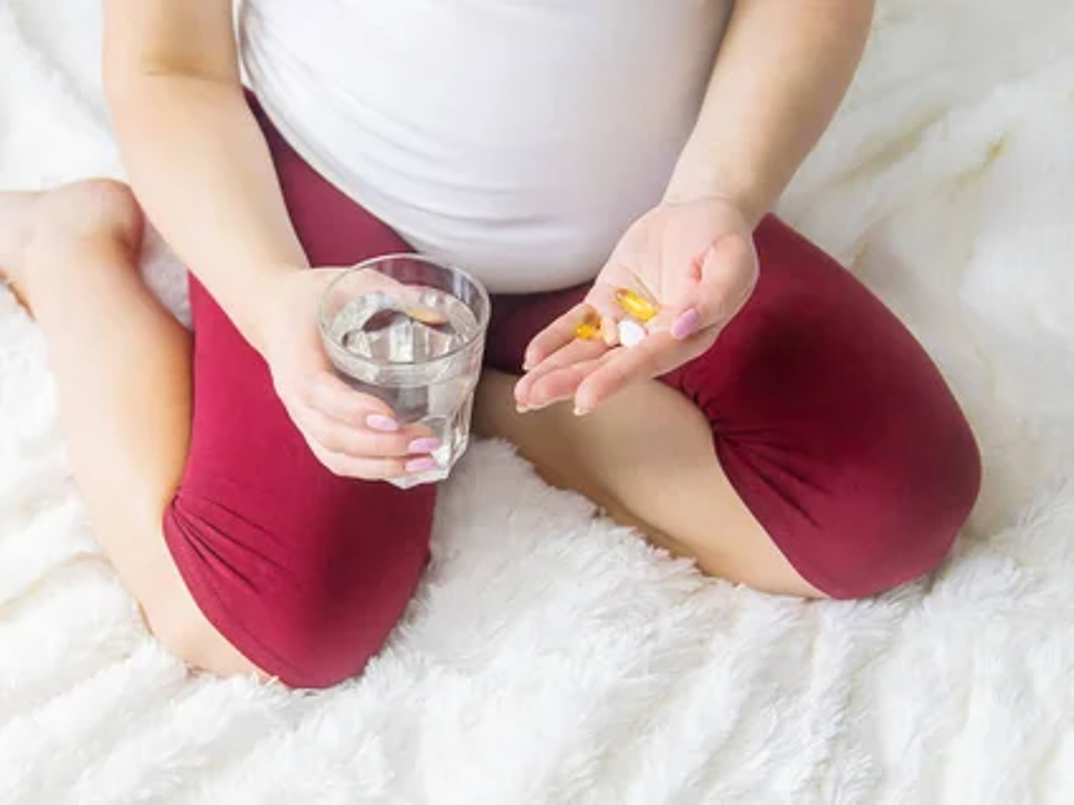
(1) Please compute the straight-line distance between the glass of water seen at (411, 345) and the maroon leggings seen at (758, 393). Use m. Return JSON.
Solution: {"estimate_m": 0.21}
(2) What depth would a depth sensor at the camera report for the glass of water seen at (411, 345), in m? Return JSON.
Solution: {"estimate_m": 1.17}
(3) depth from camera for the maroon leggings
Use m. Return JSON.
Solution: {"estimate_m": 1.27}
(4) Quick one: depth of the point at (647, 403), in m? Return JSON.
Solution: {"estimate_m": 1.30}
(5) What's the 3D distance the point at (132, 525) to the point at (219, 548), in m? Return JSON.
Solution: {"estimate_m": 0.06}
